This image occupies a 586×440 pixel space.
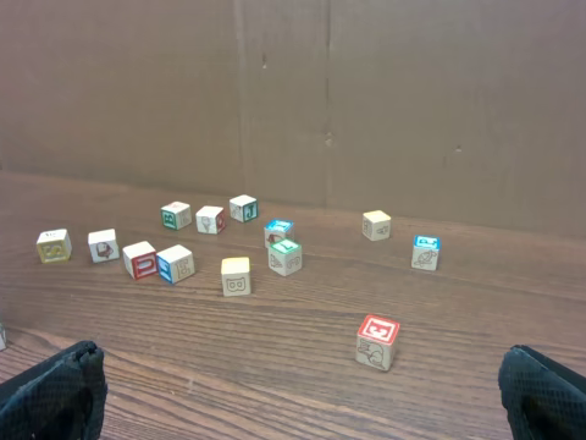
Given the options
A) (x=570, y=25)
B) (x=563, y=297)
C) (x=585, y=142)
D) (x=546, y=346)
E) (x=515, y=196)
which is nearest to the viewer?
(x=546, y=346)

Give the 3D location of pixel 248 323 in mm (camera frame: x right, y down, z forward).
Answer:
(-43, 102, 393)

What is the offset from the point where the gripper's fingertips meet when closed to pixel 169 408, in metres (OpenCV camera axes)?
(-0.098, 0.110, 0.211)

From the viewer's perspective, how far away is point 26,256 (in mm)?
527

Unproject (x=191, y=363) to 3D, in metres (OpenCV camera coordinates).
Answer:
(-0.088, 0.125, 0.348)

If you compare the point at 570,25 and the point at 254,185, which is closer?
the point at 570,25

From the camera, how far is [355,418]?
0.292m

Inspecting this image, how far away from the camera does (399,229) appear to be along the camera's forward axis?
0.578m

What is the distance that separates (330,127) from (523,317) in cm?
36.5

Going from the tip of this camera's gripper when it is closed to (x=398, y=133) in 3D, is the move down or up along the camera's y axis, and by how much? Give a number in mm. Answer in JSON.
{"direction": "up", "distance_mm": 160}

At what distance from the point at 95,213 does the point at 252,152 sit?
0.884 ft

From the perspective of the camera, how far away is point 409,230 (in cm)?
57.4

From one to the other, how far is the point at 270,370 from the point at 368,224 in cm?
27.0

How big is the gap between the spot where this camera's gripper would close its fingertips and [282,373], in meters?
0.258

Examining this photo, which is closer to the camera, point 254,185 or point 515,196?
point 515,196

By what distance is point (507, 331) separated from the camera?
37.1cm

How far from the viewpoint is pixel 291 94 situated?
1.972 feet

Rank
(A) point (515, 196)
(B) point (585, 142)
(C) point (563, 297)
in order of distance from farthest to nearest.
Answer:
1. (A) point (515, 196)
2. (B) point (585, 142)
3. (C) point (563, 297)

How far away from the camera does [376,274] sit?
46.9 cm

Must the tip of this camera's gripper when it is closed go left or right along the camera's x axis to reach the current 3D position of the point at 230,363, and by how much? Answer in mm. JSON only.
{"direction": "left", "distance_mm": 58}

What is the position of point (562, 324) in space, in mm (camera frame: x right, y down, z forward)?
(267, 104, 378)

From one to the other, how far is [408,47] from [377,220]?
9.28 inches

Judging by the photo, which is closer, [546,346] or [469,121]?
[546,346]

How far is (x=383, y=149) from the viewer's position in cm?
58.7

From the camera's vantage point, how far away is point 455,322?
386mm

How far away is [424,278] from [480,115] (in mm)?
243

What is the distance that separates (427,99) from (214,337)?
1.358 feet
